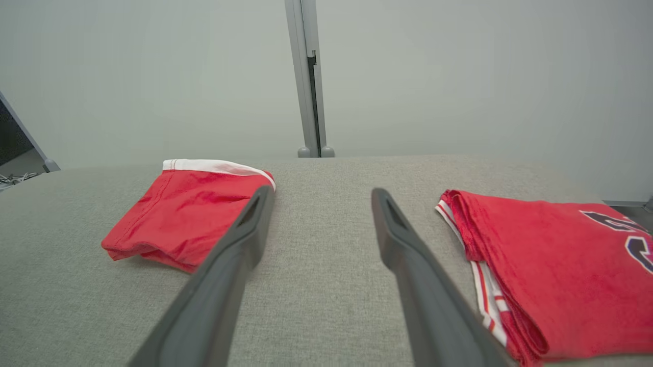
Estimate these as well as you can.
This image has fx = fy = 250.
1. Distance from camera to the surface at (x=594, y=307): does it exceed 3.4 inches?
Yes.
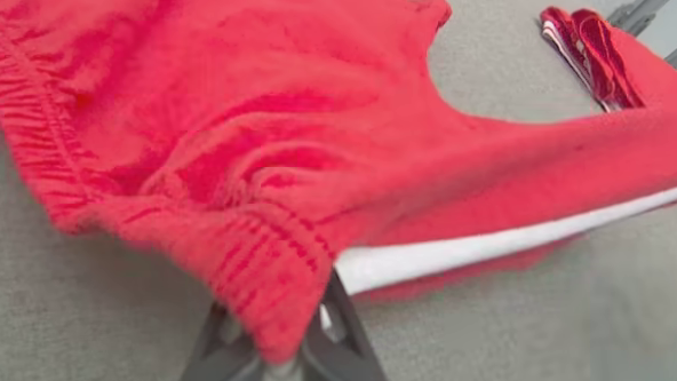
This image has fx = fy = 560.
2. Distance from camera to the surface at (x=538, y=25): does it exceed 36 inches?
No.
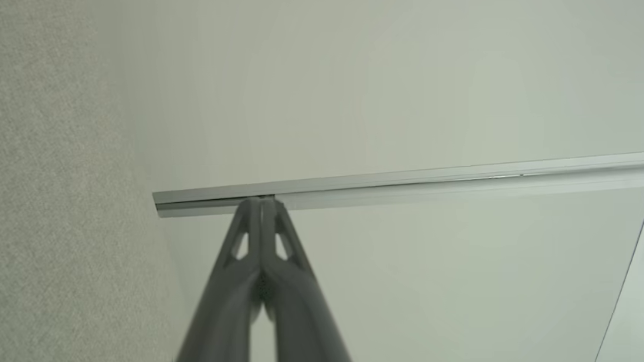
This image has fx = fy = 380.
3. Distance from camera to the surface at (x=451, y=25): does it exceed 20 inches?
Yes.
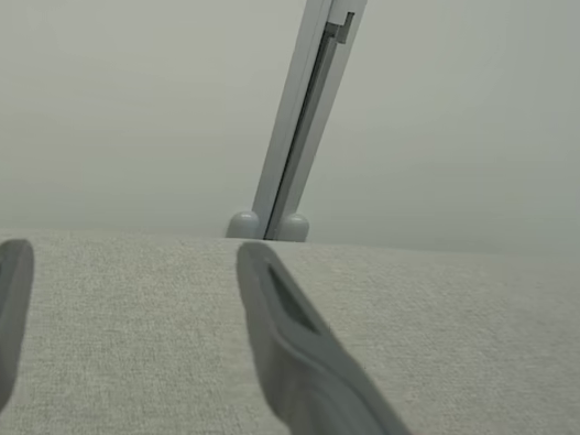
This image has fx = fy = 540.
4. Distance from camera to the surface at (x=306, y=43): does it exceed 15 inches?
Yes.
